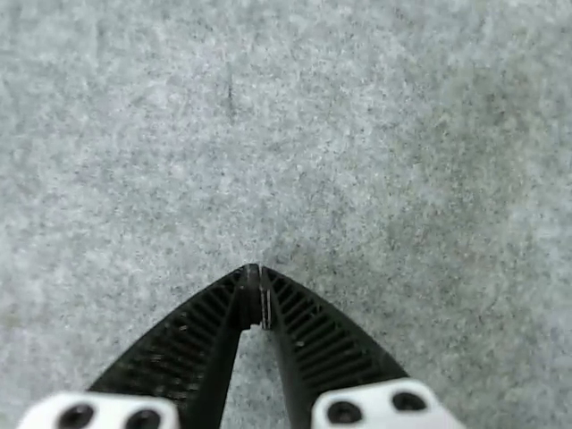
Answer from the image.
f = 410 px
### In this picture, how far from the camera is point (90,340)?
approximately 5.3 inches

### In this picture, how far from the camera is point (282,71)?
approximately 5.9 inches

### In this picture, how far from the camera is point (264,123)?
approximately 5.7 inches

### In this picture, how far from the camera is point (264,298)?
approximately 4.7 inches

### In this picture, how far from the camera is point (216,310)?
approximately 4.3 inches

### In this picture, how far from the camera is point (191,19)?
approximately 6.0 inches

